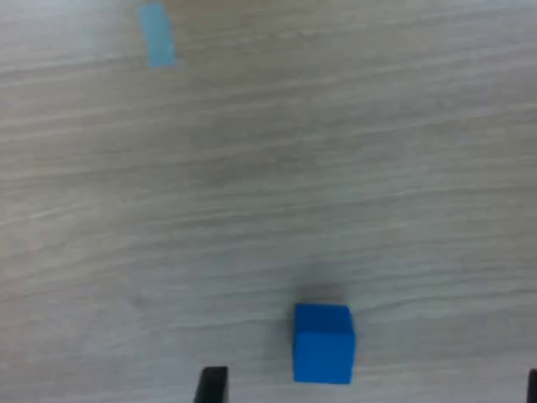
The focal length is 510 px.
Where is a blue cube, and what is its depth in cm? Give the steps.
Pixel: (325, 336)
Edge pixels: (324, 305), (324, 383)
Apparent size = 383 − 305 = 78 px
Real size ≈ 3.4 cm
Depth = focal length × real size ÷ apparent size = 510 × 3.4 ÷ 78 = 22.2 cm
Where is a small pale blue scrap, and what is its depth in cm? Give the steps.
Pixel: (153, 17)
Edge pixels: (145, 37), (172, 32)
Apparent size = √((172 − 145)² + (37 − 32)²) = 27 px
Real size ≈ 1.1 cm
Depth = focal length × real size ÷ apparent size = 510 × 1.1 ÷ 27 = 20.8 cm
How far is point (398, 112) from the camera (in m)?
0.215
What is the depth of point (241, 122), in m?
0.215
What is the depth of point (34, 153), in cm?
21.9
